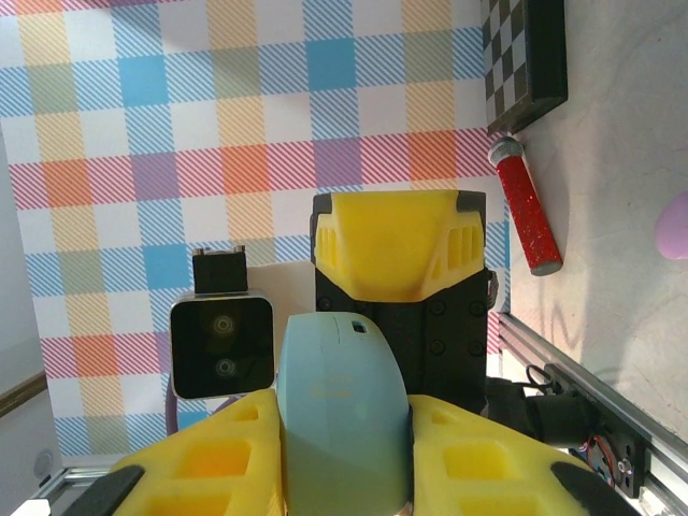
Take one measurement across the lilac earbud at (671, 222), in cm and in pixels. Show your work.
Real size ~ 4.3 cm
Edge pixels: (671, 202), (671, 258)
Size in pixels = 258 - 202 = 56 px
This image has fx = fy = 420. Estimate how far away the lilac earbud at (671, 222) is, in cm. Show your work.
Depth = focal length * real size / size in pixels = 420 * 4.3 / 56 = 32.2 cm
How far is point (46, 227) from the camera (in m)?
0.83
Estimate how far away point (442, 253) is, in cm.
10.1
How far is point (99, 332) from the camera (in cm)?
85.8
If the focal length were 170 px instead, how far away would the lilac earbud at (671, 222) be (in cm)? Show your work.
Depth = focal length * real size / size in pixels = 170 * 4.3 / 56 = 13.1 cm
